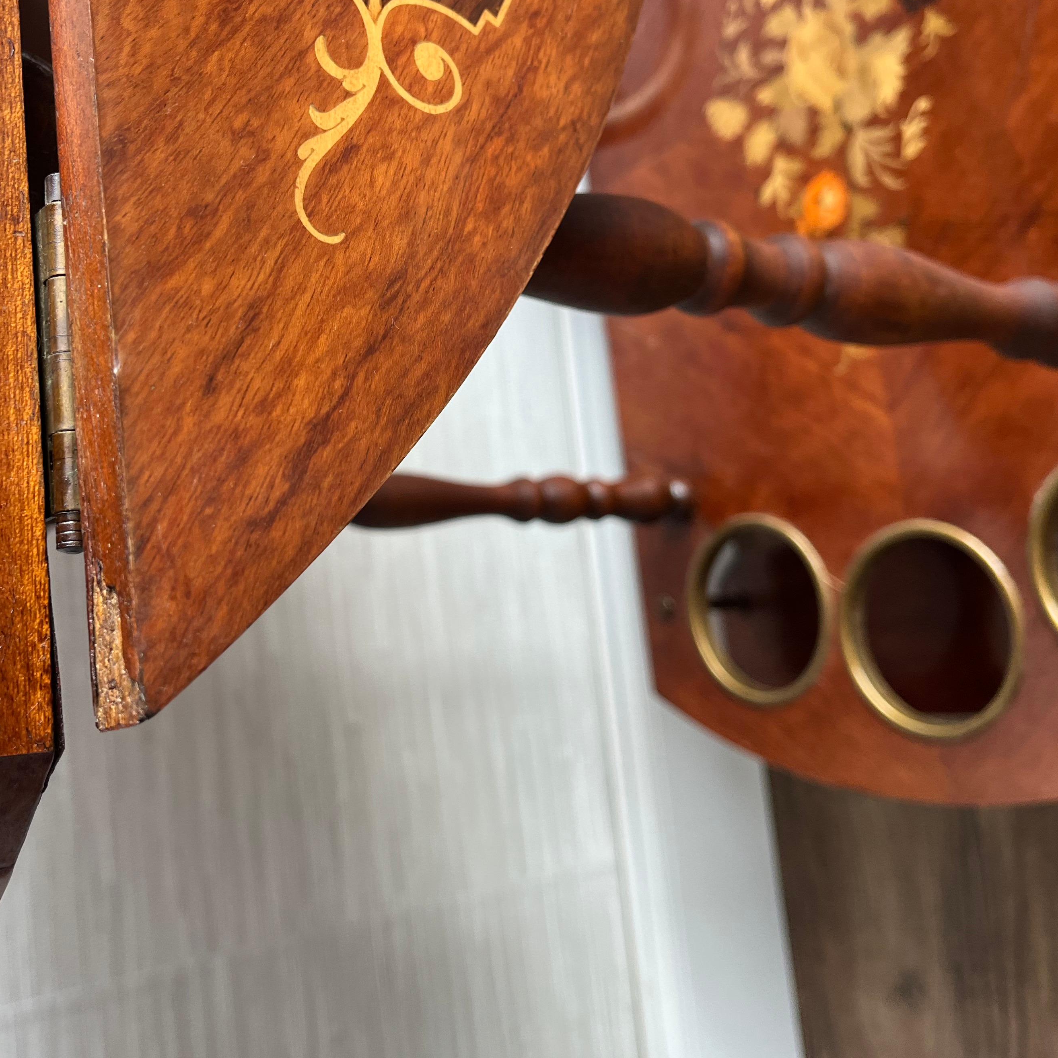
[INFO] point-to-point distance the brass bottle holder ring @ (871,667)–point (1019,860): 0.117 meters
[INFO] camera distance difference point (845,90) vs point (346,388): 0.296 meters
[INFO] shallower of the brass bottle holder ring @ (871,667) and point (46,508): point (46,508)
[INFO] lens-to-point (1019,860) distance: 0.756 meters
[INFO] the circular bottle cutout @ (932,630) distance from viewpoint: 0.745 meters
